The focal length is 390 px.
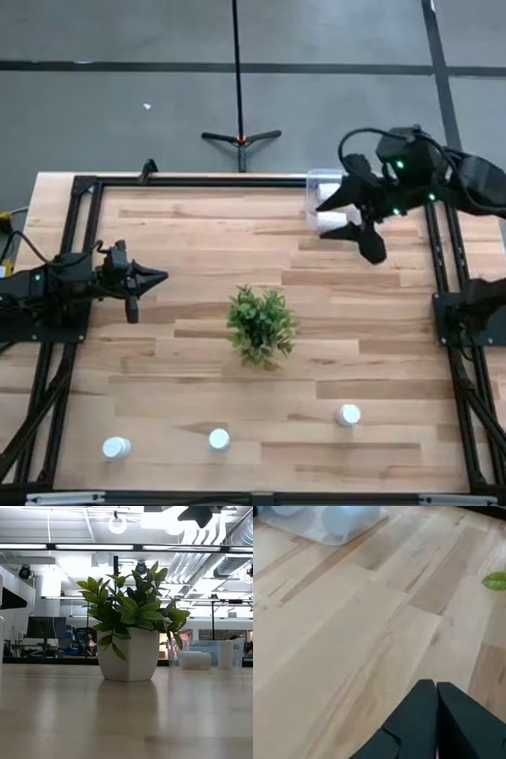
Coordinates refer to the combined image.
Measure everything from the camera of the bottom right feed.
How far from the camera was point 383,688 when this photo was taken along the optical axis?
302 mm

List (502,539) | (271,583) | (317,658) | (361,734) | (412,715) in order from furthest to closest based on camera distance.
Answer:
(502,539), (271,583), (317,658), (361,734), (412,715)

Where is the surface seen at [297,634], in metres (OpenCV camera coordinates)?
(-0.070, 0.002, 0.339)

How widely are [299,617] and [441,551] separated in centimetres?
25.7

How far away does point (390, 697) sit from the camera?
0.295 meters

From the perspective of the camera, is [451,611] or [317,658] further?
[451,611]

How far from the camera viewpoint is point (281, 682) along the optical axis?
0.955 feet

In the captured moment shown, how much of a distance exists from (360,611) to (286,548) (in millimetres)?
147

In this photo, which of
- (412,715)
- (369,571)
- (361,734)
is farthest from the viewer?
(369,571)

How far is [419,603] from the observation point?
41.0 centimetres

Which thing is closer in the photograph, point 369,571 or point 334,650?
point 334,650

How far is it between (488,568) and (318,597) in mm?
249

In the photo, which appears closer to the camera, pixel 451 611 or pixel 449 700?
pixel 449 700

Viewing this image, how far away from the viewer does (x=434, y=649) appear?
0.351 meters

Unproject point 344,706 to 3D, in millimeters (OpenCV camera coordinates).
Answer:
(-24, 54, 282)

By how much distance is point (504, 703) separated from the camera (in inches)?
12.07

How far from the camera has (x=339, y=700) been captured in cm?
28.5

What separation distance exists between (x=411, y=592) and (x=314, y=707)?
0.200 meters

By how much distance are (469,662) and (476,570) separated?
19.6cm

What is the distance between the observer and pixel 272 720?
0.263m

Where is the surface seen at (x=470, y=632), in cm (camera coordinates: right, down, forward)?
(9.2, 0.0, 38.1)

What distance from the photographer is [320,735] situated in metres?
0.258

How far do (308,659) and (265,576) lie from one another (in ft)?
0.443
